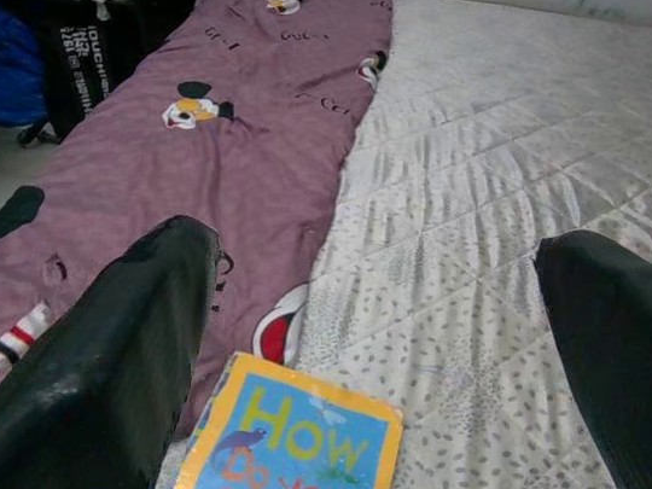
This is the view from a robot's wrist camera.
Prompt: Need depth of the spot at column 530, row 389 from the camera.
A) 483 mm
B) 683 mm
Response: A

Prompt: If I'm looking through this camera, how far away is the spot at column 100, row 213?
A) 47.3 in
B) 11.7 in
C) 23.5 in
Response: C

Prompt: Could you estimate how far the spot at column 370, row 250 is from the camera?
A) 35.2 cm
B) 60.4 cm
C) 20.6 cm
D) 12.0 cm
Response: B

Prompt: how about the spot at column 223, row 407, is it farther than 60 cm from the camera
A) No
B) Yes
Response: A

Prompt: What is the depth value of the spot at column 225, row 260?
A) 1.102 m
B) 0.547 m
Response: B

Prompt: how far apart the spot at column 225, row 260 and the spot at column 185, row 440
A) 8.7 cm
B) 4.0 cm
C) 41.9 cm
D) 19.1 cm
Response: D

